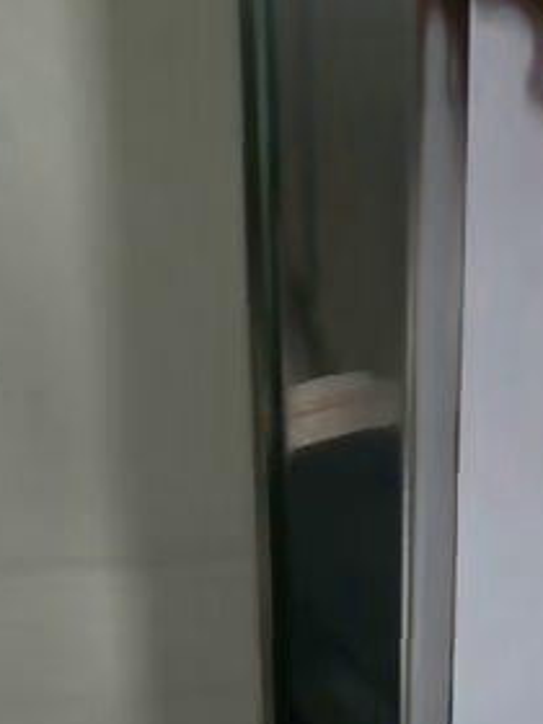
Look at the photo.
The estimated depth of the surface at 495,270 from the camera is 11.6 centimetres.
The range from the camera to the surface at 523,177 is 11.2 centimetres.
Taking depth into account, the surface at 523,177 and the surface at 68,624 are 7.5 centimetres apart.
